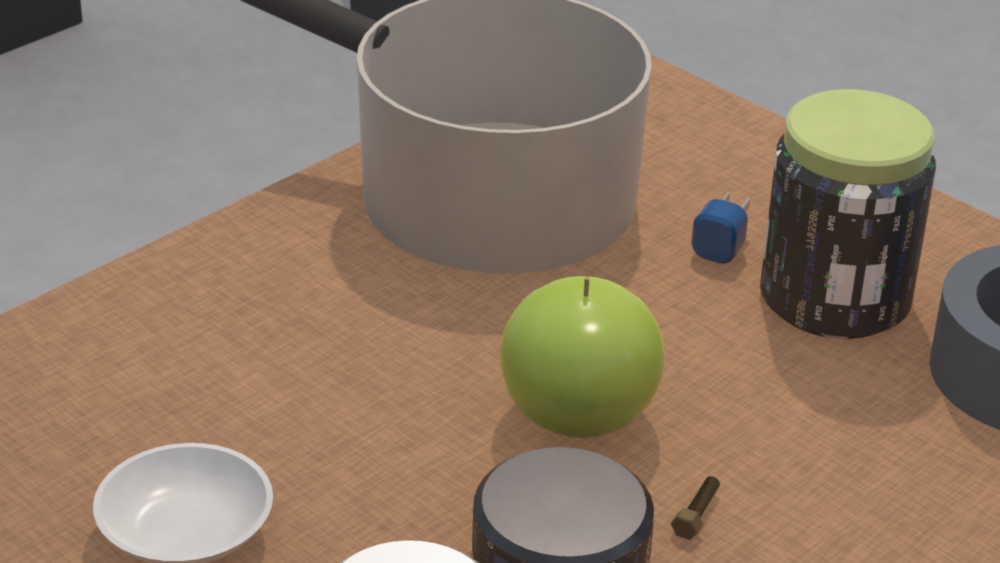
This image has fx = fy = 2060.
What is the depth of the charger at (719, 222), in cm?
119.1
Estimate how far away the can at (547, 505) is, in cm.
96.1
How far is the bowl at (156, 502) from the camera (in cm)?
97.2
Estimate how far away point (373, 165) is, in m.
1.184
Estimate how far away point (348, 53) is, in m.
3.279
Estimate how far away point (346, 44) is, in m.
1.221
